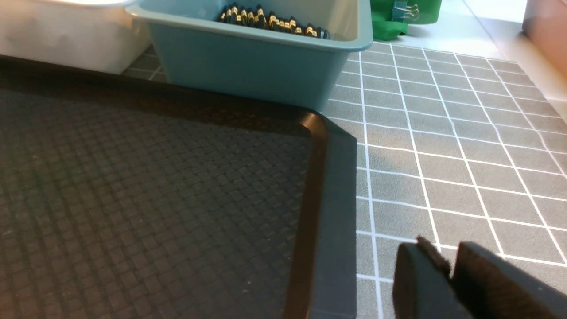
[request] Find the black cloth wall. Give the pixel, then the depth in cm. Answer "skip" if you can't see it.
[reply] skip
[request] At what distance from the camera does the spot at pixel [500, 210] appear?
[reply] 34.2 centimeters or so.
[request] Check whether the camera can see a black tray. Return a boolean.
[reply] true
